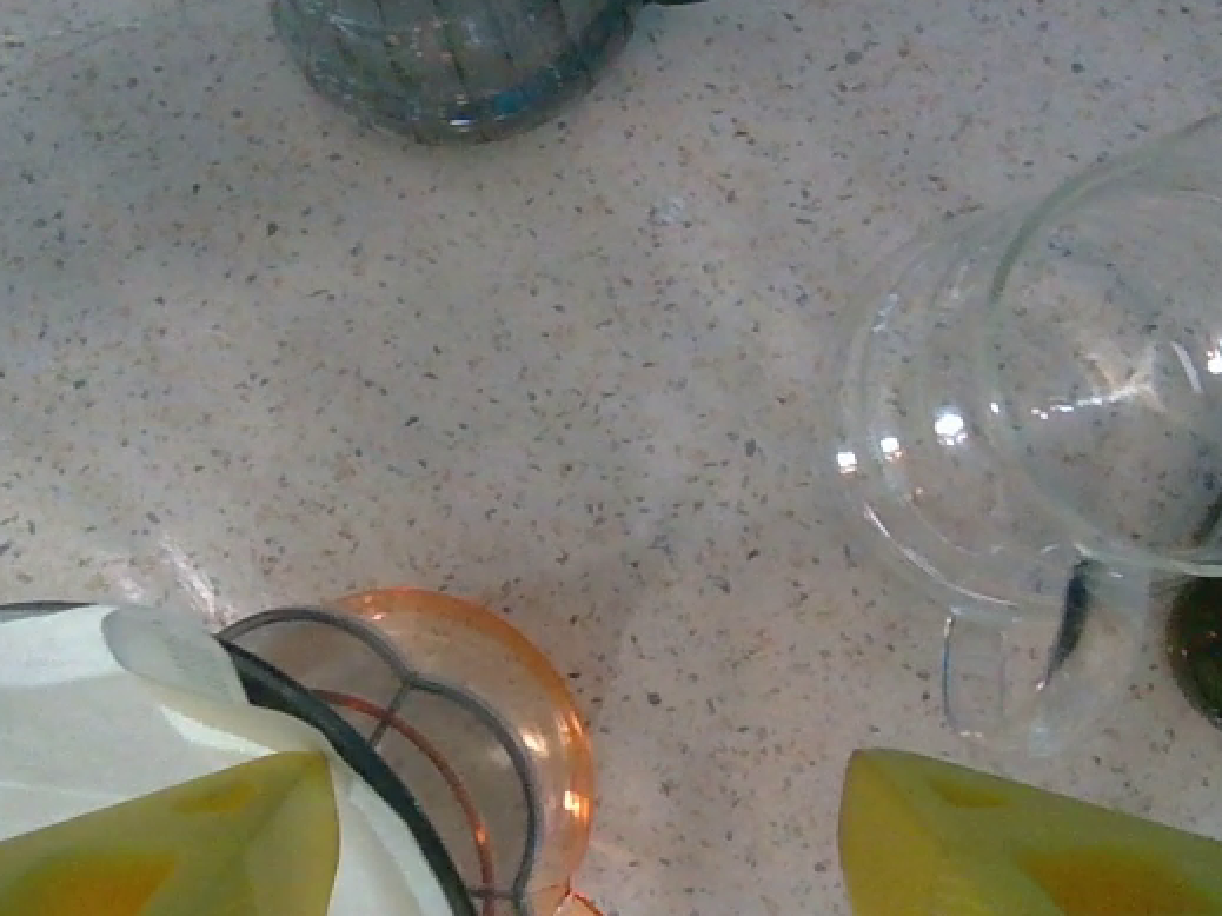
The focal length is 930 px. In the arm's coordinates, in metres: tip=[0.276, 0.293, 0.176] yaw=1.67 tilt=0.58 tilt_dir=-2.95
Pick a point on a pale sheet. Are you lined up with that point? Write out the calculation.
Pale sheet: pixel (29, 717)
Spot straight below the gripper: (619, 650)
Gap right in the image ≈ -0.060 m
Gap up in the image ≈ 0.008 m (as if seen from straight overhead; perspective puts the point's pixel below the landing spot)
Image right, in the arm's axes = (cos(yaw), sin(yaw)) = (cos(1.67), sin(1.67)) = (-0.099, 0.995)
Image up, in the arm's axes = (-sin(yaw), cos(yaw)) = (-0.995, -0.099)
Move = gap right × image right + gap up × image up = -0.060 × (-0.099, 0.995) + 0.008 × (-0.995, -0.099) = (-0.002, -0.060) m
New position = tip + move = (0.276, 0.293) + (-0.002, -0.060) = (0.274, 0.233) m
Distance to move = √((-0.002)² + (-0.060)²) = 0.060 m
Lined up (within 0.02 m)? 0.060 ≥ 0.02, so no
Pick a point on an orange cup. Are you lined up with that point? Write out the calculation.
Orange cup: pixel (523, 702)
Spot straight below the gripper: (619, 650)
Gap right in the image ≈ -0.026 m
Gap up in the image ≈ -0.013 m
Image right, in the arm's axes = (cos(yaw), sin(yaw)) = (cos(1.67), sin(1.67)) = (-0.099, 0.995)
Image up, in the arm's axes = (-sin(yaw), cos(yaw)) = (-0.995, -0.099)
Move = gap right × image right + gap up × image up = -0.026 × (-0.099, 0.995) + (-0.013) × (-0.995, -0.099) = (0.016, -0.025) m
New position = tip + move = (0.276, 0.293) + (0.016, -0.025) = (0.292, 0.268) m
Distance to move = √(0.016² + (-0.025)²) = 0.030 m
Lined up (within 0.02 m)? 0.030 ≥ 0.02, so no
